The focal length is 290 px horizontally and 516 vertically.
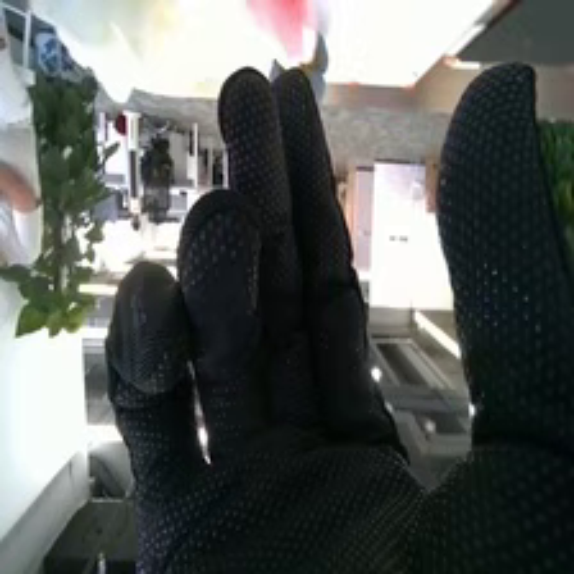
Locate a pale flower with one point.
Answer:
[142,44]

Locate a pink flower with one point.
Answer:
[285, 19]

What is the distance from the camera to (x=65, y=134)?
6.758ft
